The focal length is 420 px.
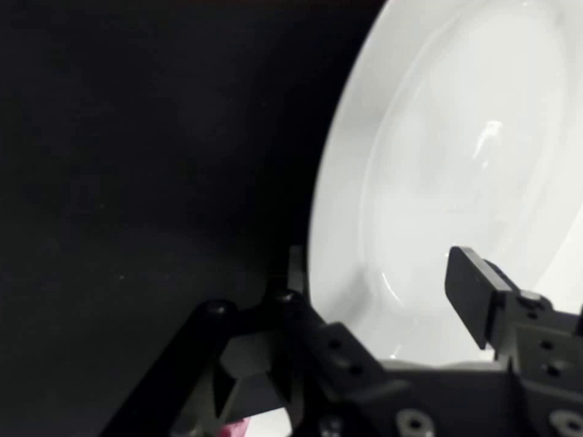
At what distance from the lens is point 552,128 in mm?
243

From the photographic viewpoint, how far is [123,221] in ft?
0.400

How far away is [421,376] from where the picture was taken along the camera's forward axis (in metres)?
0.087

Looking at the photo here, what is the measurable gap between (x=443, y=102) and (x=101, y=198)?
0.461 ft

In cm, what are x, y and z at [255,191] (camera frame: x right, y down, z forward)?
(-1.2, -0.9, 14.4)

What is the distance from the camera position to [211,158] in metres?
0.130

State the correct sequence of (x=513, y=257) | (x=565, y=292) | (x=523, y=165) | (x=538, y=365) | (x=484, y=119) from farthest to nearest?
(x=565, y=292) > (x=513, y=257) > (x=523, y=165) > (x=484, y=119) > (x=538, y=365)

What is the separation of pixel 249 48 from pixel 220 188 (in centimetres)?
4.4

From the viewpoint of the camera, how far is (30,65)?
97 millimetres

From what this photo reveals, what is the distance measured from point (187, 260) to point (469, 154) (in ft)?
0.477

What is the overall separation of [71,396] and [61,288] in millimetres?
39

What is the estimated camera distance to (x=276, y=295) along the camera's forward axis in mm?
126

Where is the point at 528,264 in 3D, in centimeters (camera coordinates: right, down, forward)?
(15.5, 3.0, 27.0)

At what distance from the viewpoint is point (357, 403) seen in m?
0.075

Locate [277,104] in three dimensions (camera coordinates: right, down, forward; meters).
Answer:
(-0.004, -0.038, 0.137)

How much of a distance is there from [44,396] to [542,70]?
0.847 feet

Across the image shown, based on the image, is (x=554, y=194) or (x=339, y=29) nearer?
(x=339, y=29)

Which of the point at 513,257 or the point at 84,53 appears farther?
the point at 513,257

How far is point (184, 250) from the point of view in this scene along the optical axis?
137mm

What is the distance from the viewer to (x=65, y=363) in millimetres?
128

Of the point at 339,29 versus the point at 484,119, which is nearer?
the point at 339,29

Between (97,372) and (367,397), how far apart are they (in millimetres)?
98

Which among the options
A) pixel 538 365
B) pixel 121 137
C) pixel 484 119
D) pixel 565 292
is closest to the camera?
pixel 538 365
